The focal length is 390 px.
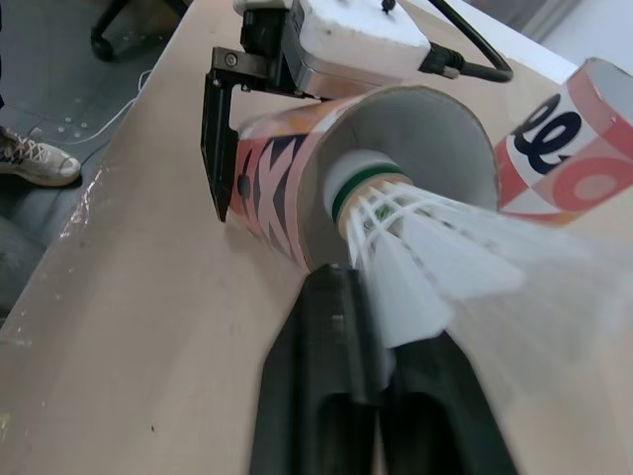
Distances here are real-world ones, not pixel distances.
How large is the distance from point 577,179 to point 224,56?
7.80 inches

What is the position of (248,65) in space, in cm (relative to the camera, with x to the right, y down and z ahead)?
(-3.4, -8.4, 18.3)

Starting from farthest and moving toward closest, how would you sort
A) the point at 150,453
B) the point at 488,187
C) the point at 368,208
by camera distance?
the point at 150,453 → the point at 488,187 → the point at 368,208

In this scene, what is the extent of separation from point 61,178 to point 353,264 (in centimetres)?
104.3

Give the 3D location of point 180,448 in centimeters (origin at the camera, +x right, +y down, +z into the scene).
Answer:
(-6.4, 9.4, 17.3)

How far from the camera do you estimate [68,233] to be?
202 mm

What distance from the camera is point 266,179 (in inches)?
5.29

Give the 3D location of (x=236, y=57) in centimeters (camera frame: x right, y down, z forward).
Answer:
(-4.0, -8.7, 18.1)

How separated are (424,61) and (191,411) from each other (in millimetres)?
189

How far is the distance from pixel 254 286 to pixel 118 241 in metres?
0.079

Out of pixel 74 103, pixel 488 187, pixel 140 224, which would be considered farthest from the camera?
pixel 74 103

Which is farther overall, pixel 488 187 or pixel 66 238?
pixel 66 238

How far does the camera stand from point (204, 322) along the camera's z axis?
0.673 ft

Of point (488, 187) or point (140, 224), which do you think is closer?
point (488, 187)

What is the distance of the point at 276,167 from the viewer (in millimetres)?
127

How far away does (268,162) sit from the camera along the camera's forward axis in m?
0.136

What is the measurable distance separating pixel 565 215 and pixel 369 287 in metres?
0.213

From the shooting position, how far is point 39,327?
176mm

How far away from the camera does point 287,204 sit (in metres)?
0.116

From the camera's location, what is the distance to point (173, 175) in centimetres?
24.3

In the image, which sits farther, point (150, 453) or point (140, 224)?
point (140, 224)

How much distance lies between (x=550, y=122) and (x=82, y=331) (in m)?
0.269

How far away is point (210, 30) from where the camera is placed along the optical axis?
0.328 metres
